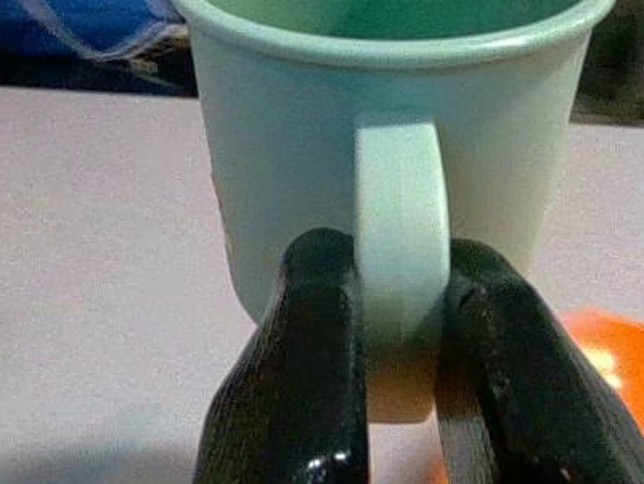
depth of the spot at x=407, y=118 relative to the spot at x=299, y=364, how much more
Give it in cm. Format: JSON
=> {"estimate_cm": 3}
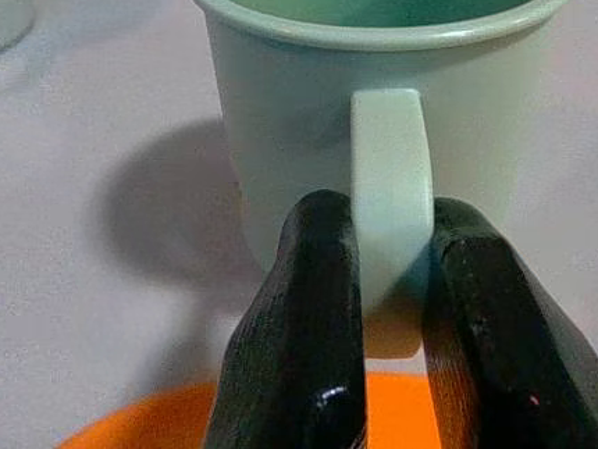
depth of the spot at x=43, y=413 relative to the green mug located at x=374, y=70, how much more
Give it in cm. Format: JSON
=> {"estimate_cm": 5}
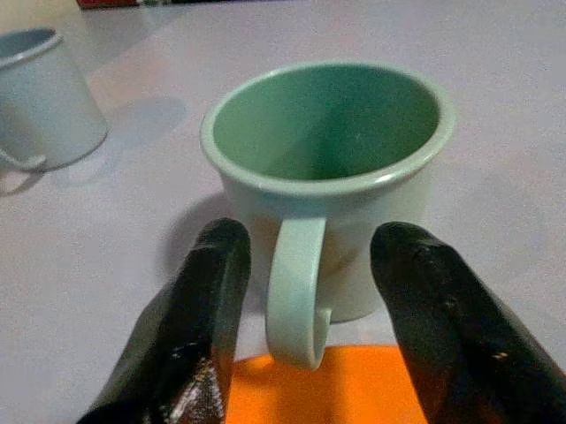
depth of the spot at x=30, y=261 relative to the spot at x=344, y=403, how much more
Give it in cm. Format: JSON
=> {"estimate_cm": 8}
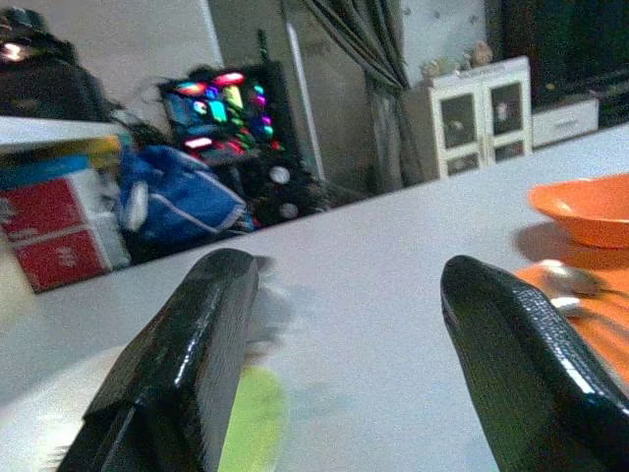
depth of the spoon located at x=565, y=286 relative to the spot at x=455, y=329, how much more
Give it in cm. Format: JSON
=> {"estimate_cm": 30}
